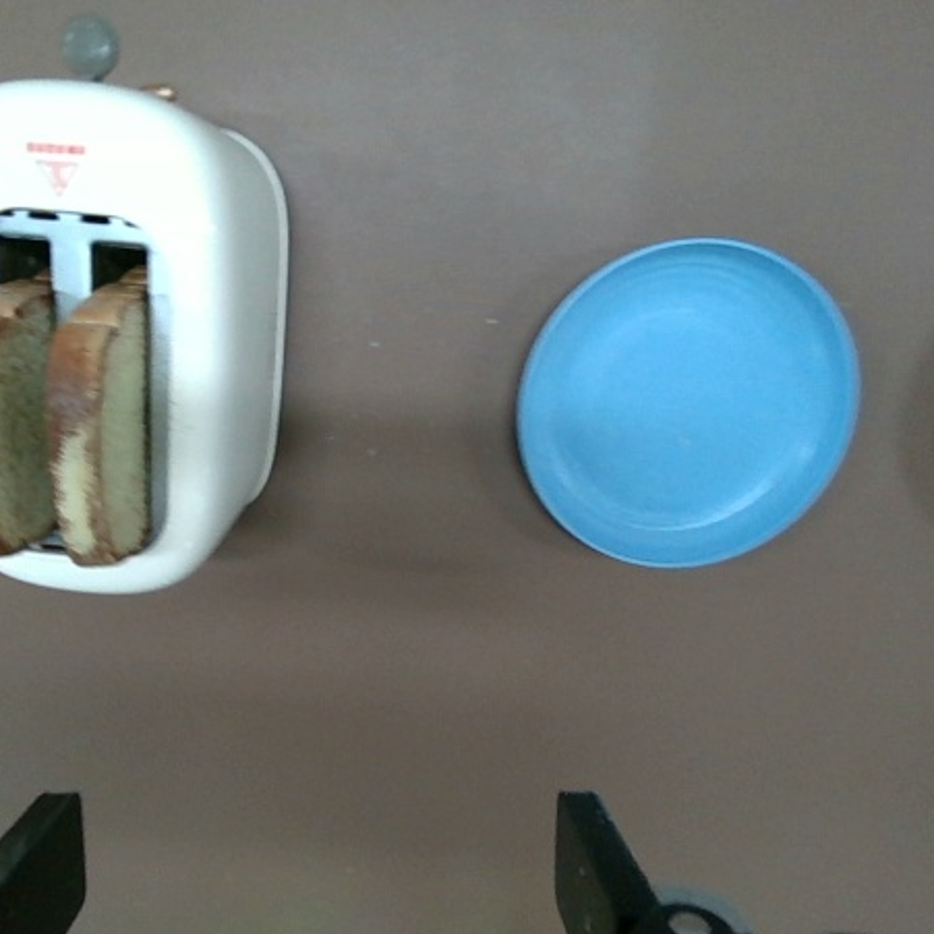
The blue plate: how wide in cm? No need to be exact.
20 cm wide.

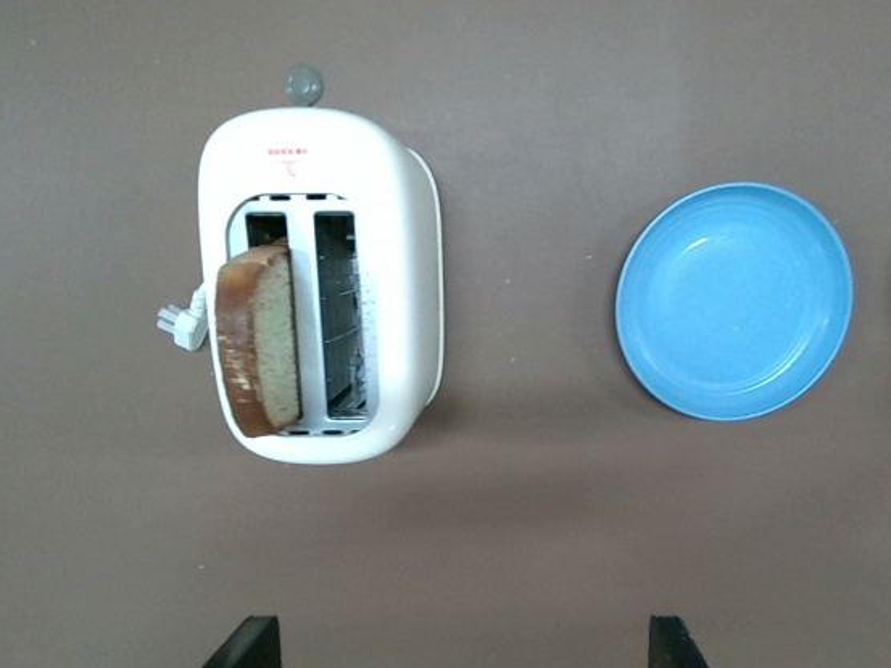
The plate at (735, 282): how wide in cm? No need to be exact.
20 cm wide.

